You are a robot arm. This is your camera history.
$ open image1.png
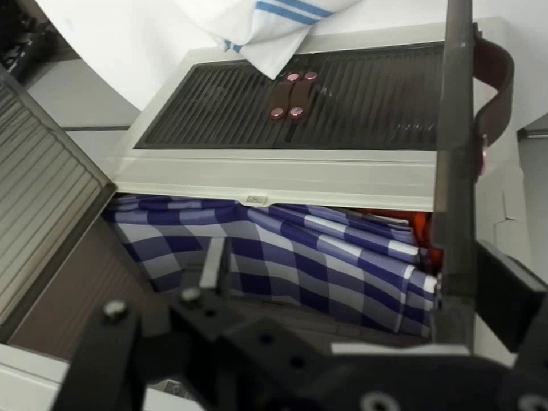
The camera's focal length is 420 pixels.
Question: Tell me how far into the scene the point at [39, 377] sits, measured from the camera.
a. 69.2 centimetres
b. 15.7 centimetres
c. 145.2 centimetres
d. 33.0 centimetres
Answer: d.

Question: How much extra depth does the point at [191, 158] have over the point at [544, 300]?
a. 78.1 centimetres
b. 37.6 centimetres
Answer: b.

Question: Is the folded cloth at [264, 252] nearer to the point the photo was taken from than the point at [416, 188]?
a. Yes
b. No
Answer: b.

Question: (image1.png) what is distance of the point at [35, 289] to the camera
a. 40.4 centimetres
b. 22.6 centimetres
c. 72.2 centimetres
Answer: a.

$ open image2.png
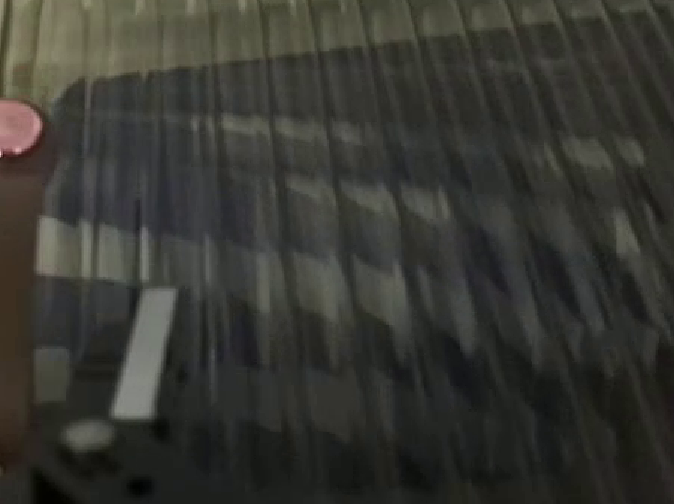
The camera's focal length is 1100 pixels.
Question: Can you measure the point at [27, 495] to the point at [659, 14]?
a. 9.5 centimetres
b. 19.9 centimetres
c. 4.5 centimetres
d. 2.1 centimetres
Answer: b.

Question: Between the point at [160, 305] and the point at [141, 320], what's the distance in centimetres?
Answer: 0.5 centimetres

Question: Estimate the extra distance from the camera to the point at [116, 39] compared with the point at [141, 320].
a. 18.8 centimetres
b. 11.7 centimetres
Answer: b.

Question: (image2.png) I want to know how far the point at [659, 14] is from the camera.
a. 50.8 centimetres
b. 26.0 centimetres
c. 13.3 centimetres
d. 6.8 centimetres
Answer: b.

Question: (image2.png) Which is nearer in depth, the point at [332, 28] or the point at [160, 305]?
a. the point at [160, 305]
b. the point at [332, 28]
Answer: a.

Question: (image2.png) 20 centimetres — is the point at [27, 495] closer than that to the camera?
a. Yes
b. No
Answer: a.

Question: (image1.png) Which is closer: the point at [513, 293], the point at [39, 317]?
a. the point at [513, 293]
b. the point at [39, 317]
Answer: a.

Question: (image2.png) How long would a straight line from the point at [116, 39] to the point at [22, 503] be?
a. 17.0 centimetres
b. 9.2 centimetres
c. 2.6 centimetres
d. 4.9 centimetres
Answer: a.

